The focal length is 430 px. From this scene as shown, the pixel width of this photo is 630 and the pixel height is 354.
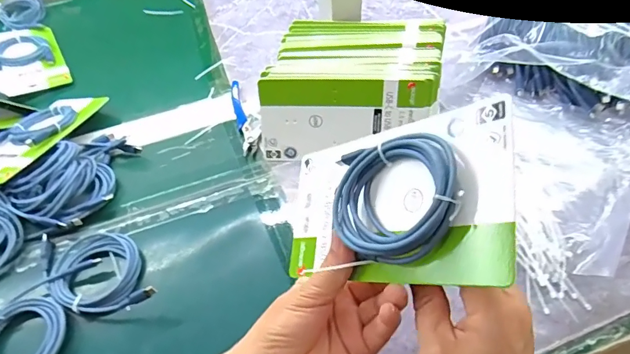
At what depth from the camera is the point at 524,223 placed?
1.429 feet

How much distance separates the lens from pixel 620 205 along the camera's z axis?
43.5 centimetres

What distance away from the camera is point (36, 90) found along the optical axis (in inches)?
24.61

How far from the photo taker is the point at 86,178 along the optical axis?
0.49 m

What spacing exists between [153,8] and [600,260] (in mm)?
755

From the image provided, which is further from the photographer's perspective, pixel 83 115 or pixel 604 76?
pixel 83 115

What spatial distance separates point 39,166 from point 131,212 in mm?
112

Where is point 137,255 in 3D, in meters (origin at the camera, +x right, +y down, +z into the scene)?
(-0.181, 0.080, 0.440)

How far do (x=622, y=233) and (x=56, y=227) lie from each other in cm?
57.0

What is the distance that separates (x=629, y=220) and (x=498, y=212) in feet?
0.98

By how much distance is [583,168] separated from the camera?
1.551ft

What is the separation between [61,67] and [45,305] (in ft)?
1.33

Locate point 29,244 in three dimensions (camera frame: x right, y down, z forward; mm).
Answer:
(-307, 72, 464)

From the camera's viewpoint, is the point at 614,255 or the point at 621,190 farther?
the point at 621,190

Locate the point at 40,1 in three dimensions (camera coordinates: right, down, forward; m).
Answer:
(-0.502, -0.321, 0.791)

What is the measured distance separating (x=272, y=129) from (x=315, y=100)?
62 mm

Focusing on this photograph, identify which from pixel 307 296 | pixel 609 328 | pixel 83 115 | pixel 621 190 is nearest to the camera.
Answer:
pixel 307 296

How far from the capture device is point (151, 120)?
0.57 meters

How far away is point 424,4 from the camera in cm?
71.5

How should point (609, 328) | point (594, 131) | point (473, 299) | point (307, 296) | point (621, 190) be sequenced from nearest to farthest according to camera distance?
point (473, 299) < point (307, 296) < point (609, 328) < point (621, 190) < point (594, 131)

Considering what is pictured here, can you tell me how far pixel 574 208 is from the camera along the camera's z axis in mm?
440

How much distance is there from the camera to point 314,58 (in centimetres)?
48.5

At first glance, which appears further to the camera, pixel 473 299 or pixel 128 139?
pixel 128 139
